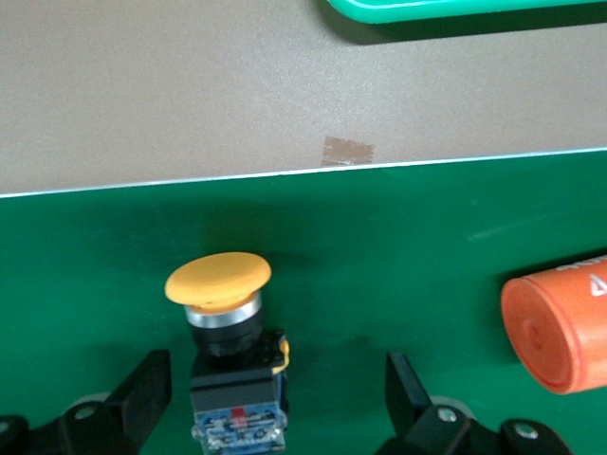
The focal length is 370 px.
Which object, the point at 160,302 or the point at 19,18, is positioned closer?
the point at 160,302

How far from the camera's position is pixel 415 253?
0.510ft

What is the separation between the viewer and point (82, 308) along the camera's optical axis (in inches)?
6.08

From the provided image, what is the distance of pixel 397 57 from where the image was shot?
20.7 centimetres

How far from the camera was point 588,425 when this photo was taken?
17.4cm

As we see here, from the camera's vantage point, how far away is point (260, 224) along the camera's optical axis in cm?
15.1

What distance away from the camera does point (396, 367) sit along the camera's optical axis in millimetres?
134

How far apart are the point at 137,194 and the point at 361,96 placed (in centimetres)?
13.5

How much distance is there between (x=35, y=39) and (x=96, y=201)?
125mm

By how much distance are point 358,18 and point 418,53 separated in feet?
0.15

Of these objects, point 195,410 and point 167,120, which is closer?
point 195,410

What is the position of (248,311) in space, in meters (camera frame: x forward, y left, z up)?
(0.143, 0.023, -0.032)

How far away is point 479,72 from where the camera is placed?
21.1 cm

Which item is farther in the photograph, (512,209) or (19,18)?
(19,18)

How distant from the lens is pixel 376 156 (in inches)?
8.60

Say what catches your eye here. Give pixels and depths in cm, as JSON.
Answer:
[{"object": "yellow-capped button", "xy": [219, 284], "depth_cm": 14.0}, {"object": "dark-green belt", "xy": [398, 246], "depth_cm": 15.5}, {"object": "orange cylinder", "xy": [560, 332], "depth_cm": 13.5}]

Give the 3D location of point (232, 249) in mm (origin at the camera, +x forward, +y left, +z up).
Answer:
(152, 30, -9)

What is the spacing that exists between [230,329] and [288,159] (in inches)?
4.39
